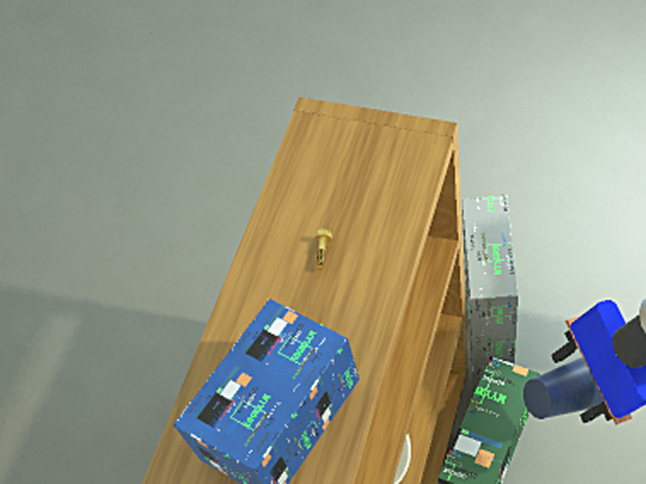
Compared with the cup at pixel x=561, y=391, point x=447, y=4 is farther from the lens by 0.73 metres.
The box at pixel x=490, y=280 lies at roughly 1.15 metres from the camera.
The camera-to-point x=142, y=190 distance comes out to 1.59 metres.
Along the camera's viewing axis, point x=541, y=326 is 1.34 metres out.
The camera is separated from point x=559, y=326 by 1.34 metres.
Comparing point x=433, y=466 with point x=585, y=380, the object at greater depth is point x=433, y=466.
